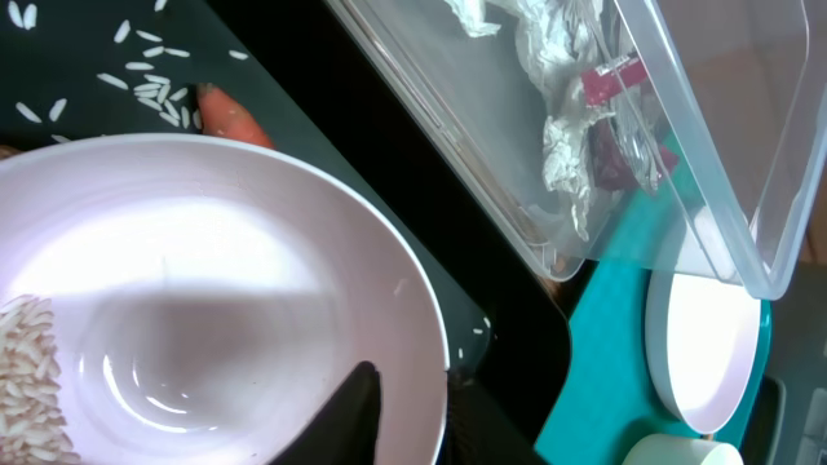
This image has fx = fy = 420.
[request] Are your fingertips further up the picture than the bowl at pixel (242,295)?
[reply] no
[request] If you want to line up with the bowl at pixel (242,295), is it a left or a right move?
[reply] left
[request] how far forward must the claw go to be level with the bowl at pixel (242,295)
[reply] approximately 4.7 centimetres
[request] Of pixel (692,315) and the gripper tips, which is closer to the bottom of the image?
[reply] the gripper tips
